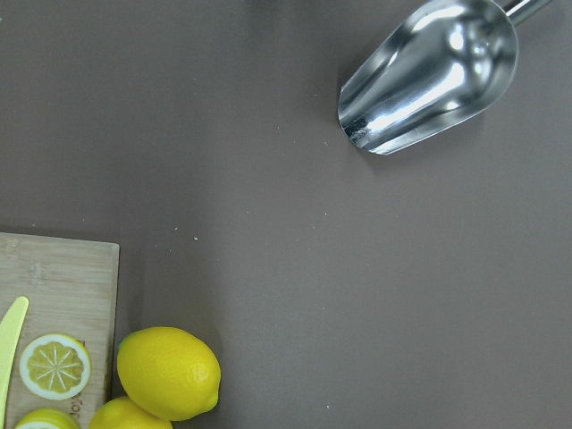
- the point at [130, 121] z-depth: 36.1 cm
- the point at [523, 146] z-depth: 37.8 cm
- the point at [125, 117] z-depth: 36.1 cm
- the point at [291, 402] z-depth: 38.5 cm
